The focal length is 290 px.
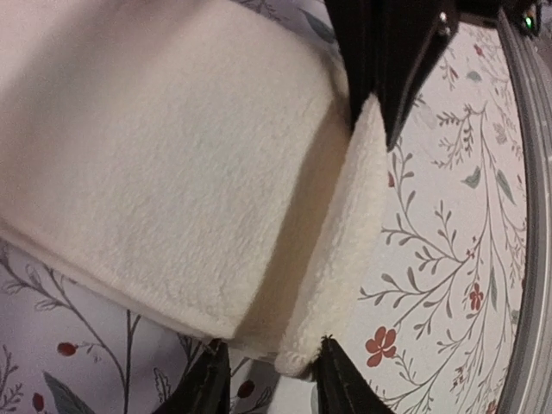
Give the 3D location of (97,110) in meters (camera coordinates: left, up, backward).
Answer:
(0.066, 0.034, -0.093)

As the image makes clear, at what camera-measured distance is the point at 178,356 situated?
0.095m

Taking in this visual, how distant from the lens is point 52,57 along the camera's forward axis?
94mm

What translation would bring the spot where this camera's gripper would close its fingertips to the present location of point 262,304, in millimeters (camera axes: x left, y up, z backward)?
(4, 17, -4)

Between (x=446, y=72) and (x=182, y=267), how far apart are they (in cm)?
22.1

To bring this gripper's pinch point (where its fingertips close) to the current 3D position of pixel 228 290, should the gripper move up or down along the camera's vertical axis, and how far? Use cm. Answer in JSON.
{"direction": "up", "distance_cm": 2.3}

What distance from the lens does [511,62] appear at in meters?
0.246

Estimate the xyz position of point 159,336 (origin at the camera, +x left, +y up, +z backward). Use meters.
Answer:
(0.042, -0.049, -0.095)

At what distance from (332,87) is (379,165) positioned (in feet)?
0.155

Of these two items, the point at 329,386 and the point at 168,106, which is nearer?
the point at 329,386

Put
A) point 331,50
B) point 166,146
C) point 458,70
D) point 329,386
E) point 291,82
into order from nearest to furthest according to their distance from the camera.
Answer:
point 329,386
point 166,146
point 291,82
point 331,50
point 458,70

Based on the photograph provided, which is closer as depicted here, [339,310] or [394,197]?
[339,310]

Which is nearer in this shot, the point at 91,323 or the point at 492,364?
the point at 91,323

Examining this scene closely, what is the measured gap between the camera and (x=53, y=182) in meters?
0.082

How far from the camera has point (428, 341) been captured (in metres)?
0.126

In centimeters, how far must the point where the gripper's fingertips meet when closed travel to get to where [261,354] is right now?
0.8

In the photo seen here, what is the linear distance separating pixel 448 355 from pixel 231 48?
0.192 metres

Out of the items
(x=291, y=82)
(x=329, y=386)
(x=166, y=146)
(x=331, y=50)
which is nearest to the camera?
(x=329, y=386)

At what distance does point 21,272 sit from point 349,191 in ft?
0.421

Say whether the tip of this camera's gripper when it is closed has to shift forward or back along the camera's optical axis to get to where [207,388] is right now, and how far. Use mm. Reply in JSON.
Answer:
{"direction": "back", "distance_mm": 29}

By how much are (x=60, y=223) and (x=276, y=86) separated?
98mm

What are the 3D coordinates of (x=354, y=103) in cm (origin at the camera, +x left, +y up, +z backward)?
(-3.3, 4.0, -11.3)

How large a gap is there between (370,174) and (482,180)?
12.8 cm

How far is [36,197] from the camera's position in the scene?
0.080m

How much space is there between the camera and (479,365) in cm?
13.4

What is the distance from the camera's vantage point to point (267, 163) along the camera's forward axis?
0.107m

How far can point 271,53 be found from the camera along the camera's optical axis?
124 mm
